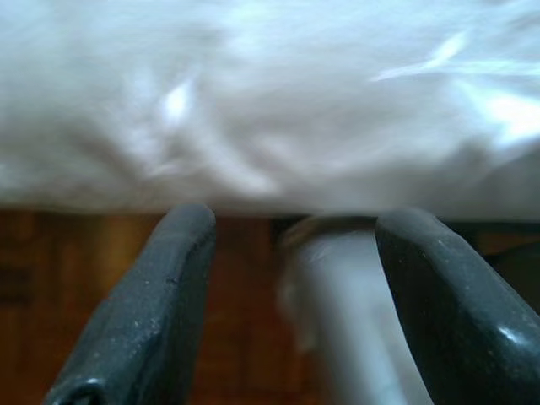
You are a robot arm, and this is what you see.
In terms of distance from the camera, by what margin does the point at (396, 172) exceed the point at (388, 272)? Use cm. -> Roughly 8.5 centimeters
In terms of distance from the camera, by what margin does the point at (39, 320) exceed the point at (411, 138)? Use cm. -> Roughly 66.5 centimeters
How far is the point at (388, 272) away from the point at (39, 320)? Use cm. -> Roughly 99.5 centimeters
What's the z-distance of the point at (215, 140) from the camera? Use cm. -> Roughly 17.8 centimeters
